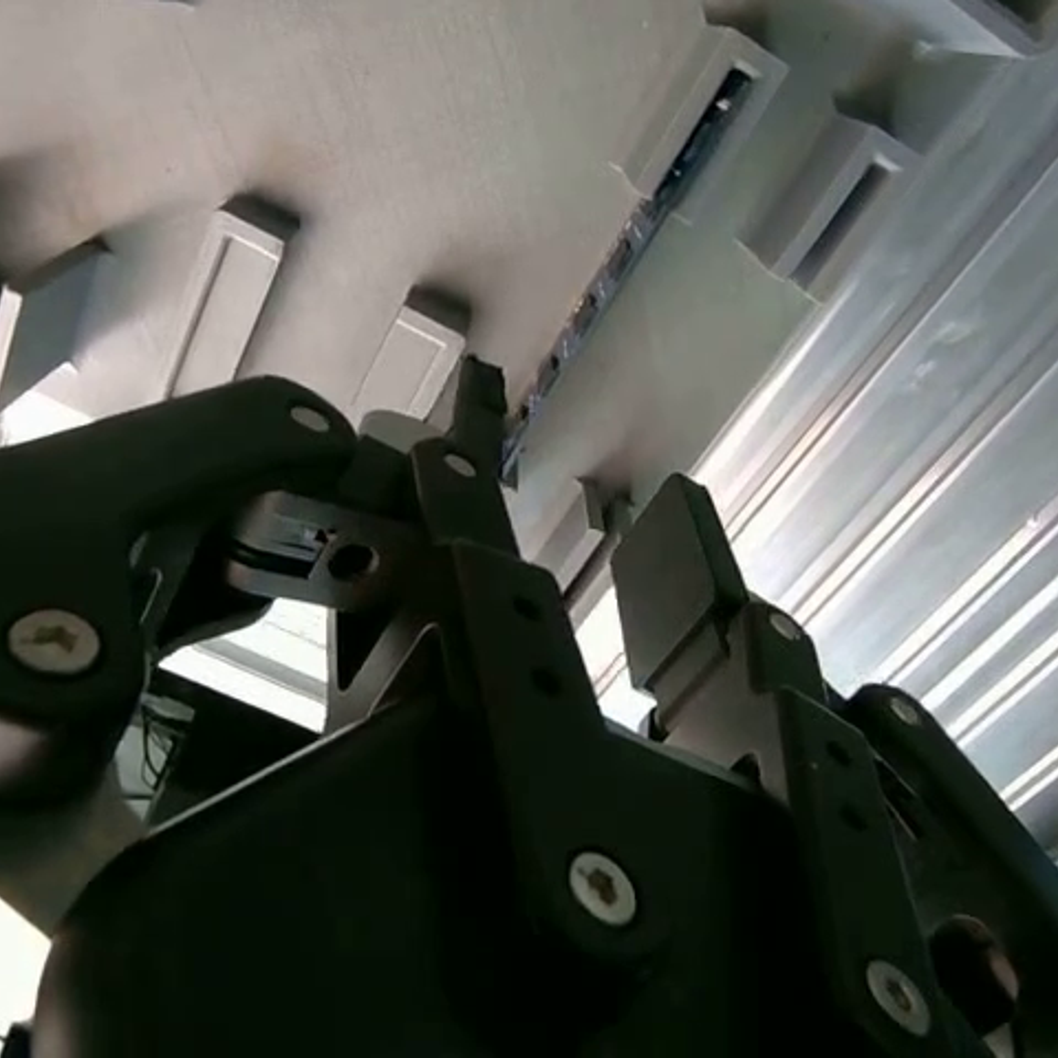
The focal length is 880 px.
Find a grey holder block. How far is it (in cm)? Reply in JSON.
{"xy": [250, 232], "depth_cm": 20.0}
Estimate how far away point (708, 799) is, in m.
0.089
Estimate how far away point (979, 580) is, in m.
0.268
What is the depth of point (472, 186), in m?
0.205
